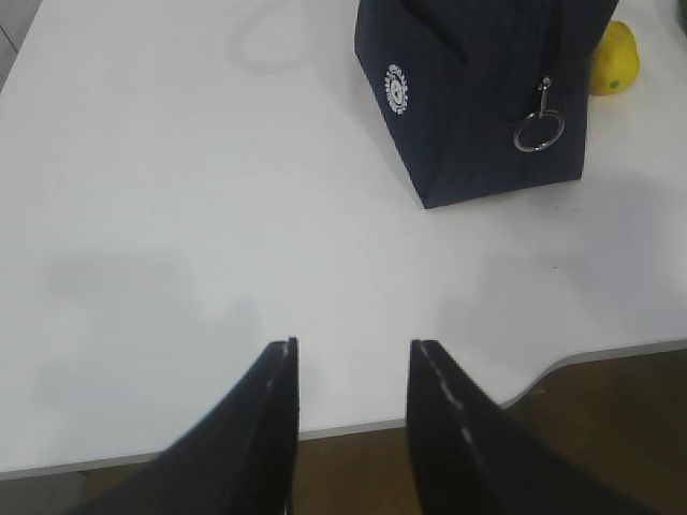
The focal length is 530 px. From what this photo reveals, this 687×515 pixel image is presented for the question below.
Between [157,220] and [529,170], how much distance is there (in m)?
0.28

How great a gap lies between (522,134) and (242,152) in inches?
9.17

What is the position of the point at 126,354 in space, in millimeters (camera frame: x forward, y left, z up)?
(347, 142, -75)

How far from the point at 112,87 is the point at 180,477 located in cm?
51.4

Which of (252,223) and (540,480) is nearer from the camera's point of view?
(540,480)

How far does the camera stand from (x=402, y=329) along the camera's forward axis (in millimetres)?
354

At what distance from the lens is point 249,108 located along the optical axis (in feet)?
1.58

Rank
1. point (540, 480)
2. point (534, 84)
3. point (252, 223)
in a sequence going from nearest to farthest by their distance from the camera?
point (540, 480)
point (534, 84)
point (252, 223)

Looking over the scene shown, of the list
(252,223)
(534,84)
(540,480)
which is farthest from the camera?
(252,223)

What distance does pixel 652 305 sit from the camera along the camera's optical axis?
1.151 ft

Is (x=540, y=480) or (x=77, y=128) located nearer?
(x=540, y=480)

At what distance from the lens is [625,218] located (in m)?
0.39

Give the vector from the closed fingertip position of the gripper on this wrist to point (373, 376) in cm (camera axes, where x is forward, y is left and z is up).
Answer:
(21.6, -1.6, -5.5)

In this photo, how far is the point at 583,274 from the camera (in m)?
0.37

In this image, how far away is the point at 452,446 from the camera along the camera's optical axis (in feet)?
0.27

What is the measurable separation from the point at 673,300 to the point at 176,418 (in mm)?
327

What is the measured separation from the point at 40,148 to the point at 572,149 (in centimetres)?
43.0

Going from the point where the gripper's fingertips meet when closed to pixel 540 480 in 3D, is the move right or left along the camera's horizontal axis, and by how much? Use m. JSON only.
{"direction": "right", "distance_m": 0.023}

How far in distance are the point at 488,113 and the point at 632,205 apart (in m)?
0.17

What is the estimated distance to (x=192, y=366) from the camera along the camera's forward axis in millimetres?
341

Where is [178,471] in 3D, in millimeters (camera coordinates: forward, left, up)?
(69, 21, -30)

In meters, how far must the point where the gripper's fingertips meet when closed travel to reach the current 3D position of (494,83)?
0.23

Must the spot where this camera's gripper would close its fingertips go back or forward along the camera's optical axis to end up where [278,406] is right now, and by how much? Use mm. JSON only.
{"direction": "back", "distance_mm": 30}

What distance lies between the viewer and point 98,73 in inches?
20.48

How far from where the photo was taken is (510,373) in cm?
32.7

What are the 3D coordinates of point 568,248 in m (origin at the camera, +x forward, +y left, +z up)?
(0.381, -0.161, -0.006)

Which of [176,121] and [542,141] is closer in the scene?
[542,141]
